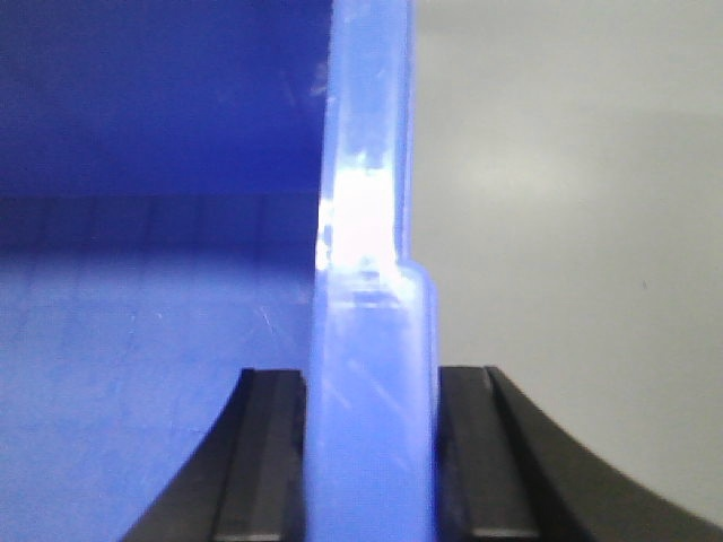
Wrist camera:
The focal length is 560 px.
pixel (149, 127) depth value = 23.3 centimeters
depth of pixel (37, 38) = 21.9 centimeters
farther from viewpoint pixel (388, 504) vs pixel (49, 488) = Pixel (49, 488)
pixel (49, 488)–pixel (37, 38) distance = 20.4 centimeters
